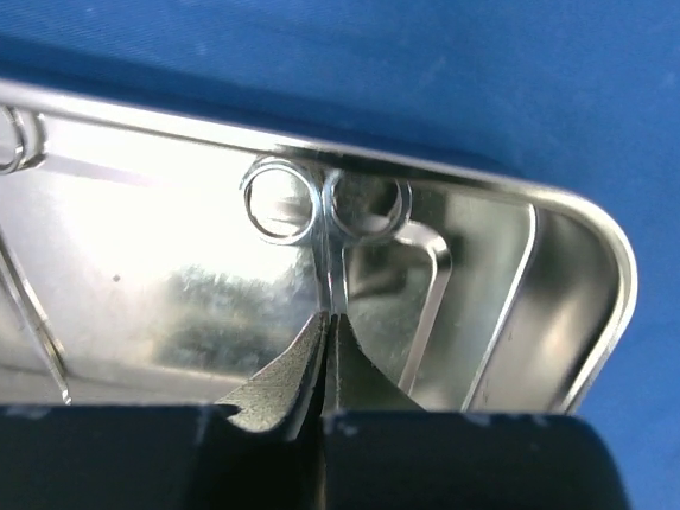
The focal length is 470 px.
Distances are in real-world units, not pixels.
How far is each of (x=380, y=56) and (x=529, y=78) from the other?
0.042 metres

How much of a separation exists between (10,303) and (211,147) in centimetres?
10.4

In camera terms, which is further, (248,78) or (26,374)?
(26,374)

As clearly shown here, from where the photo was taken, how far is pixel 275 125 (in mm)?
130

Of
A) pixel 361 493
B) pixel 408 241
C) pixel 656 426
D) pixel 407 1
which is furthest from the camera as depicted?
pixel 656 426

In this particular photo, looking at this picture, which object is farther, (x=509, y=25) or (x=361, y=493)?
(x=509, y=25)

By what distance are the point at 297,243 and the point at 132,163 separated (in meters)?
0.056

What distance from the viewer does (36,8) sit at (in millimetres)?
128

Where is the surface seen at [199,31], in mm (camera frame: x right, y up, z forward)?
(-38, 60, 128)

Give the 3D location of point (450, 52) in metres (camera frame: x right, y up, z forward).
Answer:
(0.030, 0.055, 0.126)

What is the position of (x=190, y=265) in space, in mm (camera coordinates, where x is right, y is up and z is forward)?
(-51, -4, 161)

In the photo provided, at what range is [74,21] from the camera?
0.129 m

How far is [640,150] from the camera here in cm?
13.6

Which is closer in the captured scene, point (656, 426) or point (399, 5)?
point (399, 5)

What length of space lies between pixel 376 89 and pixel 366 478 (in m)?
0.119

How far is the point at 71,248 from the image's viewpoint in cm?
16.2

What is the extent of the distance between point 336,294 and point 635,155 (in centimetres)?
10.2

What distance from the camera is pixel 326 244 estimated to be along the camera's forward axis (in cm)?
15.1

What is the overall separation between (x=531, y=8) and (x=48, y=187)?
0.503 feet

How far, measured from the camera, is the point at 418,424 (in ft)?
0.105

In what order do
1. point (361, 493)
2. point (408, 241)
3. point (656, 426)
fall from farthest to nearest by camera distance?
point (656, 426), point (408, 241), point (361, 493)

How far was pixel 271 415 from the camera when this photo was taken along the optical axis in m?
0.071

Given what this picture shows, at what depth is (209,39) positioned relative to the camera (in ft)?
0.422
